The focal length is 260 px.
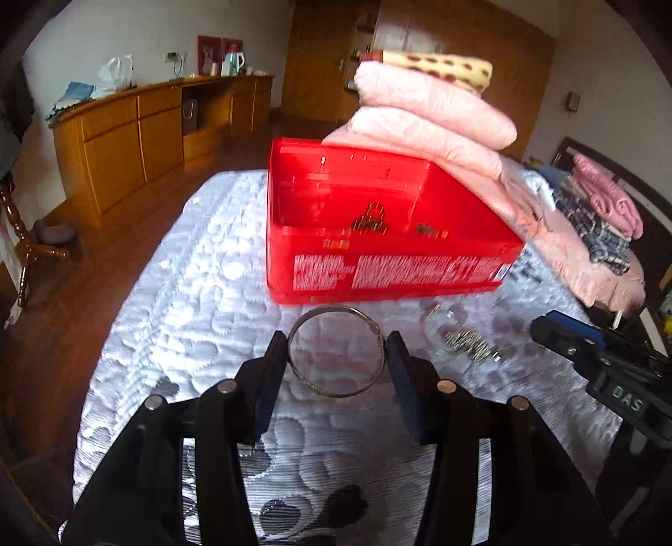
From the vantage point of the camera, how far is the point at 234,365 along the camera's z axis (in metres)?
0.15

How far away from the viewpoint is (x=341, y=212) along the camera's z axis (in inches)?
13.03

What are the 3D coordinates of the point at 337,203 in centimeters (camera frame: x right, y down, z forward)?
(-0.1, -10.1, 34.9)

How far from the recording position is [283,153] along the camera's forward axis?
0.32 m

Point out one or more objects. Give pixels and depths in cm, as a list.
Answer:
- red rectangular tin box [391, 269]: 18.9 cm

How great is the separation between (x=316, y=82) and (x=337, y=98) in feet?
1.33

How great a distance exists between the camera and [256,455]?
0.367 feet

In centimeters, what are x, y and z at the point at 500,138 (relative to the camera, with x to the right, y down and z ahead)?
(62.1, -52.4, 73.8)

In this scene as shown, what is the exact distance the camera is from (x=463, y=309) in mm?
225

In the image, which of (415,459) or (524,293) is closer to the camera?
(415,459)

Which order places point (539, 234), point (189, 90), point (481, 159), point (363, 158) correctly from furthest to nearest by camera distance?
1. point (189, 90)
2. point (481, 159)
3. point (539, 234)
4. point (363, 158)

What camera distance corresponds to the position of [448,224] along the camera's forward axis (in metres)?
0.34

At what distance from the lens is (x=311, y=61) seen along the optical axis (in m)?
2.80

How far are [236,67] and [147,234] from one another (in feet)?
5.50

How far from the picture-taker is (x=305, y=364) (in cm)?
16.2

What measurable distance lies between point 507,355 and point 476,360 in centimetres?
4.2

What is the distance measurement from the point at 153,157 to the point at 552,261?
6.853ft

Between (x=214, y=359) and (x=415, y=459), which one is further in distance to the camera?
(x=214, y=359)
